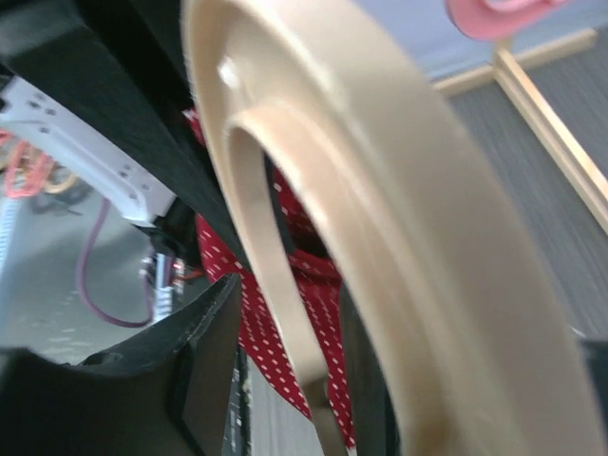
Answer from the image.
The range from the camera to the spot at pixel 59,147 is 0.40 m.
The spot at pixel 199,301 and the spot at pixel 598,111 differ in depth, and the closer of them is the spot at pixel 199,301.
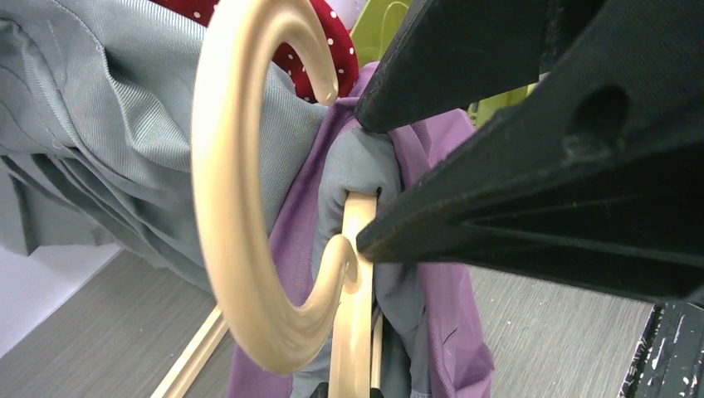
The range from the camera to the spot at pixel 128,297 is 0.52 m.
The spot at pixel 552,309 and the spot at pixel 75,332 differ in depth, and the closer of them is the spot at pixel 552,309.
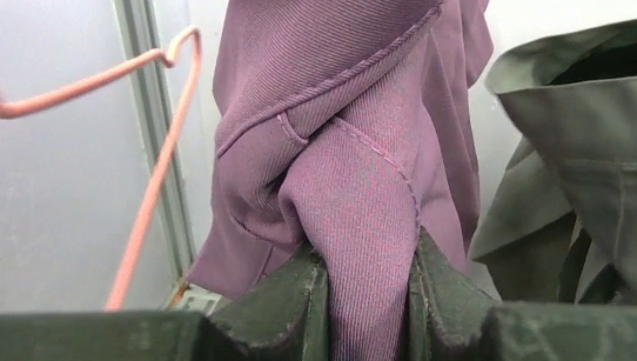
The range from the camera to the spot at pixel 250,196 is 0.13 m.
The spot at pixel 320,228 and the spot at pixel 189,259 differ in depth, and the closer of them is the spot at pixel 320,228.
